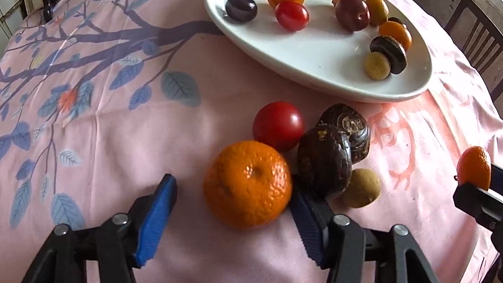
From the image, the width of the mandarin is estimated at 3.9 cm.
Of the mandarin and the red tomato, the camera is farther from the red tomato.
